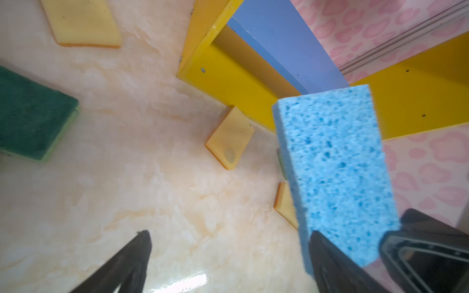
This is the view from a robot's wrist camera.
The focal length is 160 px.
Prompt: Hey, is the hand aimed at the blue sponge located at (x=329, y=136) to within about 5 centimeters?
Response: No

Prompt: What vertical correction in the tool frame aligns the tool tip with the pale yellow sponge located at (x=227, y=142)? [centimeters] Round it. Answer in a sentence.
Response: The TCP, moving up or down in the tool frame to center on the pale yellow sponge located at (x=227, y=142), needs to go 5 centimeters down.

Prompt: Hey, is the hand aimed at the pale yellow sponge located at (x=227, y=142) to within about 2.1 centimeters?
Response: No

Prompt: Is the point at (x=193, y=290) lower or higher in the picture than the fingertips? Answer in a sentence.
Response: In the picture, the point at (x=193, y=290) appears lower than the fingertips.

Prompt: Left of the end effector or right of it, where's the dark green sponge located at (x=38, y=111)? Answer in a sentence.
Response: Measured against the claw, the dark green sponge located at (x=38, y=111) lies left.

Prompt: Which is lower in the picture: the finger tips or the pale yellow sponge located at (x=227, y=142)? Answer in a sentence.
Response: The finger tips are lower in the picture.

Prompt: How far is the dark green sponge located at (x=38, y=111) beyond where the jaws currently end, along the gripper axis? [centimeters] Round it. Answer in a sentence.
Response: Ignoring sideways offset, the dark green sponge located at (x=38, y=111) is ahead of the fingertips along the gripper's pointing direction by 10 centimeters.

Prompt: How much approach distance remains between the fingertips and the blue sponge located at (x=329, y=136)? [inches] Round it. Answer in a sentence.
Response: Along the tool axis, the blue sponge located at (x=329, y=136) sits beyond the tool tip by 2 inches.

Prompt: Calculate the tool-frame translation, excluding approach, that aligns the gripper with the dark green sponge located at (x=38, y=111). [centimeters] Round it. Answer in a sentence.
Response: To center the dark green sponge located at (x=38, y=111) on the tool axis, the gripper moves 19 centimeters left and 4 centimeters up.

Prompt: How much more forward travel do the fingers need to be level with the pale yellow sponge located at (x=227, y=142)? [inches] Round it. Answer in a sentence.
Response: Ignoring sideways offset, the pale yellow sponge located at (x=227, y=142) is ahead of the fingertips along the gripper's pointing direction by 9 inches.

